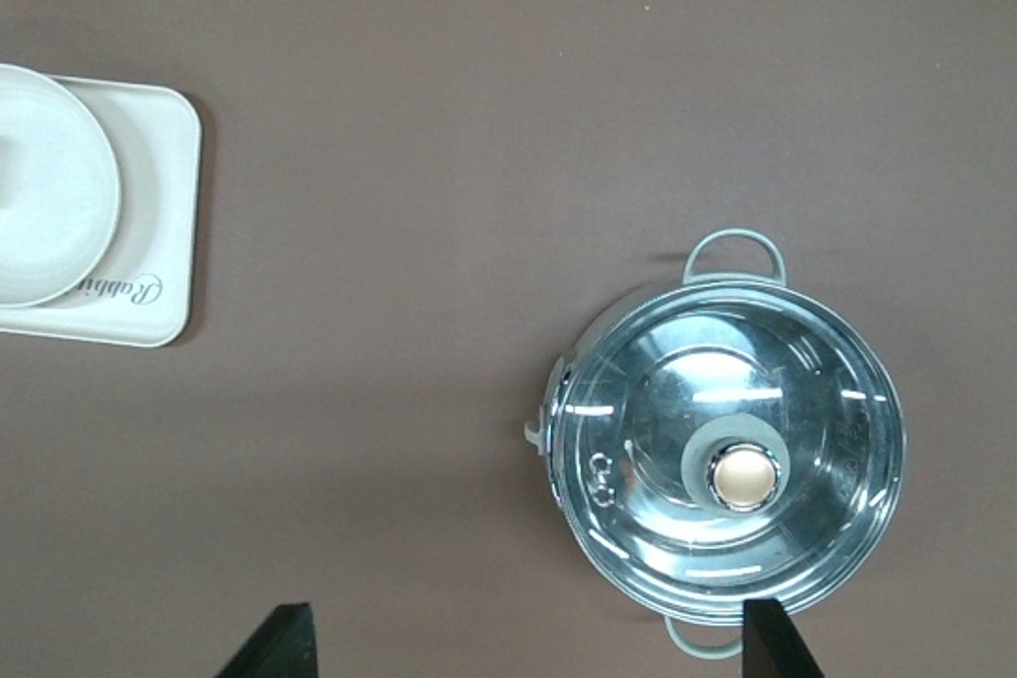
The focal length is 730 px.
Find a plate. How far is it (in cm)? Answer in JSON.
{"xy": [45, 220], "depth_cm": 61.4}
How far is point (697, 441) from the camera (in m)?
0.470
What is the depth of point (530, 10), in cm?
60.1
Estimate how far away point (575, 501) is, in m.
0.514
